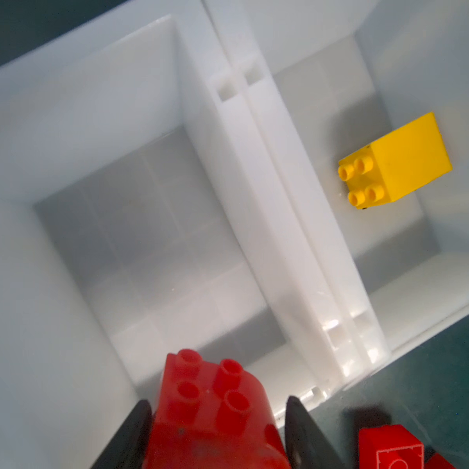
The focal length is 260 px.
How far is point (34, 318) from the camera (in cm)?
11.3
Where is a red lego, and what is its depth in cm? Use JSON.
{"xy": [391, 448], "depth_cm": 17.1}
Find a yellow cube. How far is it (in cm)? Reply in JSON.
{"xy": [401, 162], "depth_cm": 13.8}
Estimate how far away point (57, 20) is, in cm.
15.3
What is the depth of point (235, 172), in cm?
10.3
